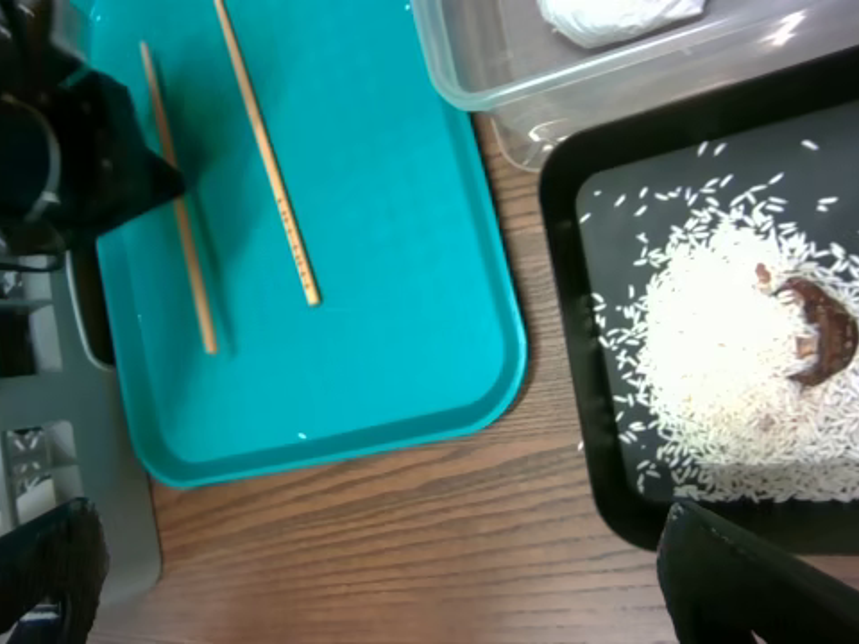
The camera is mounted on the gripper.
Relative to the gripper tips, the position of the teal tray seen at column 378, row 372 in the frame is higher.
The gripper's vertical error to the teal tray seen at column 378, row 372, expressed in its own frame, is 10.4 centimeters down.
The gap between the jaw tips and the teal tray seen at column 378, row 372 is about 25.7 centimeters.
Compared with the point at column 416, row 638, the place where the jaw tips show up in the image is higher.
